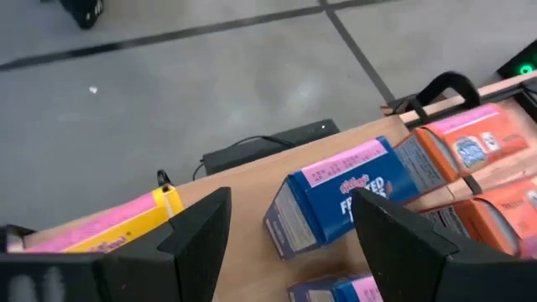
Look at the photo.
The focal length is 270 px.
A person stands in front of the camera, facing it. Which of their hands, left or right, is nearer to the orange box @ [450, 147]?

left

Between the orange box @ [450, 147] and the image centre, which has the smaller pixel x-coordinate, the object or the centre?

the centre

